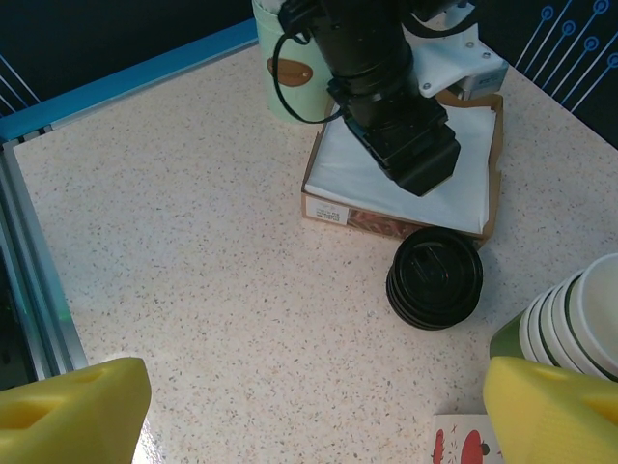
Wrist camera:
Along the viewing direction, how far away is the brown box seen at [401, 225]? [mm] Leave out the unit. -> 417
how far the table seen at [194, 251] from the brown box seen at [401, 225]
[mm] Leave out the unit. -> 241
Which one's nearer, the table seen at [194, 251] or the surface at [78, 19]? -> table seen at [194, 251]
